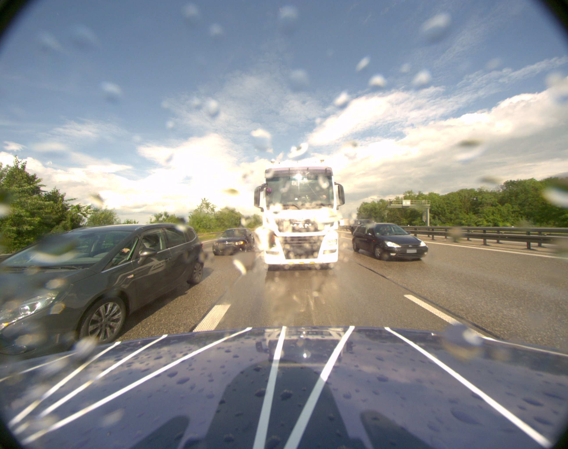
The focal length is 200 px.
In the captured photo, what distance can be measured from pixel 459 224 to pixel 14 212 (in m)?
103

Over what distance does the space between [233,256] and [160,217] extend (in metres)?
19.5

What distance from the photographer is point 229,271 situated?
24.4ft

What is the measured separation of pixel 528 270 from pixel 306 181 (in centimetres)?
728

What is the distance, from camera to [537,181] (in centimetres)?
7351

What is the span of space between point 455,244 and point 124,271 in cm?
1661

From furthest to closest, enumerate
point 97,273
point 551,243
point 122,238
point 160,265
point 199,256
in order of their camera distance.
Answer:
point 551,243 → point 199,256 → point 160,265 → point 122,238 → point 97,273

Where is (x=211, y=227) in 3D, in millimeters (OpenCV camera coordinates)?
(-14514, 36, 39110)

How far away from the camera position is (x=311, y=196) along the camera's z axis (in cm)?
843

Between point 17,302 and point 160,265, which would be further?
point 160,265

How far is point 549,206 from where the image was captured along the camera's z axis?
101 ft

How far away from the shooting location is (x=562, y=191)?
29731 mm

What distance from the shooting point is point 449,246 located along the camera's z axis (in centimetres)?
1206

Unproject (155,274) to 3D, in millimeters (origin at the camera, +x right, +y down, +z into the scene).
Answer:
(-2358, 866, 3633)

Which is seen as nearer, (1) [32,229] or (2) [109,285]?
(2) [109,285]

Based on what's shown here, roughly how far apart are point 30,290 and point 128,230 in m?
19.2

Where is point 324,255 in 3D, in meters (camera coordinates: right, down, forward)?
(1.24, 0.90, 6.32)

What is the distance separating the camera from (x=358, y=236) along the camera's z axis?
9.91m

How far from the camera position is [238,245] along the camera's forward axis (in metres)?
10.4

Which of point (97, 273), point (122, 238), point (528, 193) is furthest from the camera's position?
point (528, 193)

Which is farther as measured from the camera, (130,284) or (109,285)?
(130,284)

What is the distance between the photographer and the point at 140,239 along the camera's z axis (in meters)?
3.68

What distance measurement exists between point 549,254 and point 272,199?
40.5 feet
